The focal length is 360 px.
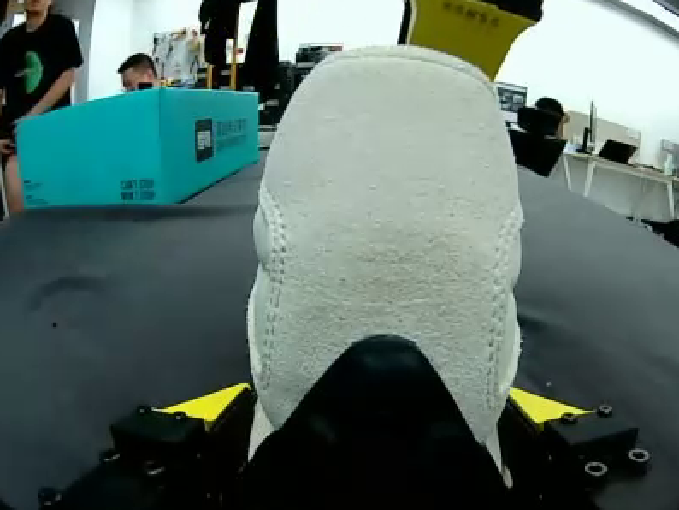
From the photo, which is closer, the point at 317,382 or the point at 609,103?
the point at 317,382

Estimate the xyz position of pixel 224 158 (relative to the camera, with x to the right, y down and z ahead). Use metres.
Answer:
(-0.181, -0.149, 0.532)

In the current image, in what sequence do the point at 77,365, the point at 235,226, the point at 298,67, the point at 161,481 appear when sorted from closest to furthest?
1. the point at 161,481
2. the point at 77,365
3. the point at 235,226
4. the point at 298,67

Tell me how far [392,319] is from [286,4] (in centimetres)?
344.8

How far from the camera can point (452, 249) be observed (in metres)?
0.070

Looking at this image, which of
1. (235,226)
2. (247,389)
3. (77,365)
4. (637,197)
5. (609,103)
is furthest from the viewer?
(637,197)

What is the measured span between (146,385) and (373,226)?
0.132 meters

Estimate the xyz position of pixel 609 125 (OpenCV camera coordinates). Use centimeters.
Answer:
(262.5, -129.7, 265.9)

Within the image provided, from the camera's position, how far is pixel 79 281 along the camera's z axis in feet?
0.719

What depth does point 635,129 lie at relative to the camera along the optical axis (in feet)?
8.754

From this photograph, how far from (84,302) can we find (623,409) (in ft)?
1.019

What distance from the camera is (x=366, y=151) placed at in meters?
0.072

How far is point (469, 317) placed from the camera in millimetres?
71

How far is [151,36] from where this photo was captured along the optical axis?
2.796 meters

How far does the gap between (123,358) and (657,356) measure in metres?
0.294

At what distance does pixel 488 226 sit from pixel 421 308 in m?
0.023

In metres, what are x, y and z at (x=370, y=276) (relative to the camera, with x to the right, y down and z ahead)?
(0.006, 0.004, 0.072)

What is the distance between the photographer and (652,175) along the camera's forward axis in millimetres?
2382

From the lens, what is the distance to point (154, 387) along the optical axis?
138 millimetres

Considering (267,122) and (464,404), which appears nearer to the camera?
(464,404)

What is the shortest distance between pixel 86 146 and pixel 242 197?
0.221 metres

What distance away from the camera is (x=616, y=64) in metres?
2.437

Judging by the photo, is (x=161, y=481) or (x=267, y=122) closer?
(x=161, y=481)
